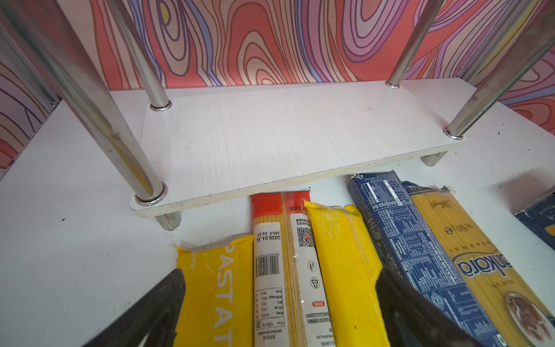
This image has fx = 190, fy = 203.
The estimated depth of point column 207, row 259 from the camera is 8.3 inches.
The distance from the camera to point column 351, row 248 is 9.1 inches.
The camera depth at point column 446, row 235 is 10.3 inches.
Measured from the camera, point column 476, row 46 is 25.0 inches away.
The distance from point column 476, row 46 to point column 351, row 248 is 32.7 inches.
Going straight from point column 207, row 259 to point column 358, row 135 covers 10.4 inches.
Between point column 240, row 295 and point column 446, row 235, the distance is 10.9 inches.
